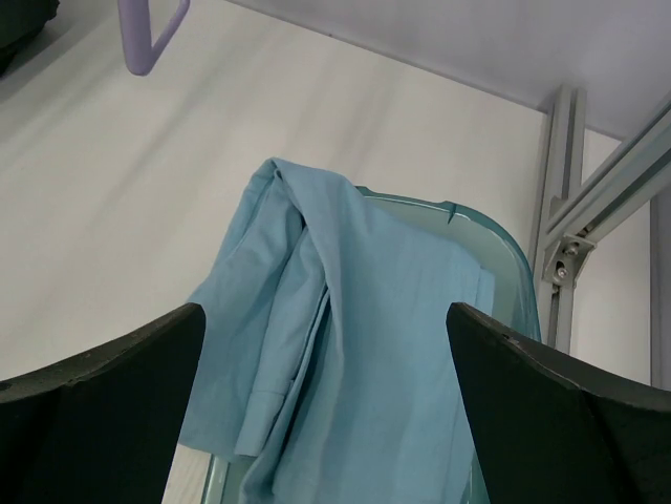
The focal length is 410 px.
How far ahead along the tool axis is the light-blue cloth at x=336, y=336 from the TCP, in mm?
62
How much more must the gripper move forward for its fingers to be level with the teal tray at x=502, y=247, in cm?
18.7
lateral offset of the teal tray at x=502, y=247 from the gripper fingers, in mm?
171 right
